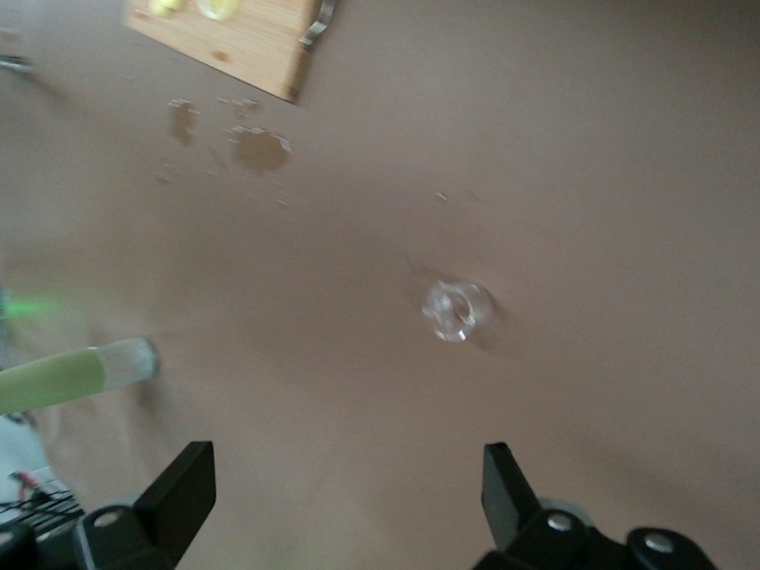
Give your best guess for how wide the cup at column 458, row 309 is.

6.8 centimeters

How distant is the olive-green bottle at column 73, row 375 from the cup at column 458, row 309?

55.3 centimeters

